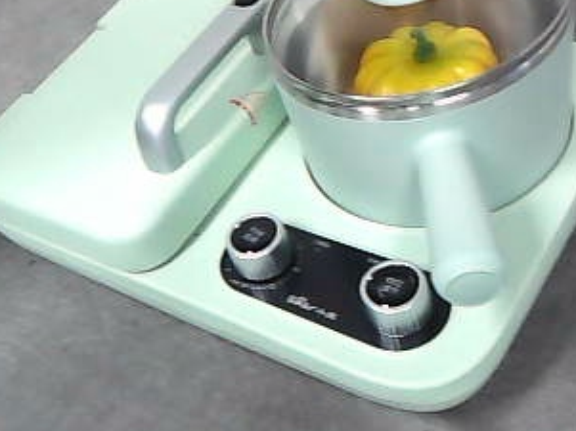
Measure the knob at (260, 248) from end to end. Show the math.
Physical size ≈ 3.7 cm
Edge pixels: (245, 217), (274, 276)
Size in pixels = √((274 − 245)² + (276 − 217)²) = 66 px
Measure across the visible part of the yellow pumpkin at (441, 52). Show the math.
Physical size ≈ 7.3 cm
Edge pixels: (358, 70), (490, 43)
Size in pixels = √((490 − 358)² + (70 − 43)²) = 135 px
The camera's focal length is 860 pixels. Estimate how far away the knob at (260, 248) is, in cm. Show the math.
Depth = focal length × physical size ÷ size in pixels = 860 × 3.7 ÷ 66 = 48.2 cm
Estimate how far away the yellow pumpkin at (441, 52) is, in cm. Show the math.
Depth = focal length × physical size ÷ size in pixels = 860 × 7.3 ÷ 135 = 46.5 cm
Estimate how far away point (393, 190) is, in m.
0.45
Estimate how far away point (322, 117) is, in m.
0.43
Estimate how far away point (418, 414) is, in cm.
45.3
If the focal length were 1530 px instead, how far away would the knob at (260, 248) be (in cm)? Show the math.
Depth = focal length × physical size ÷ size in pixels = 1530 × 3.7 ÷ 66 = 85.8 cm
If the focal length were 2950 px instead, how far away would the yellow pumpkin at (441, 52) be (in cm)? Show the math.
Depth = focal length × physical size ÷ size in pixels = 2950 × 7.3 ÷ 135 = 159.5 cm
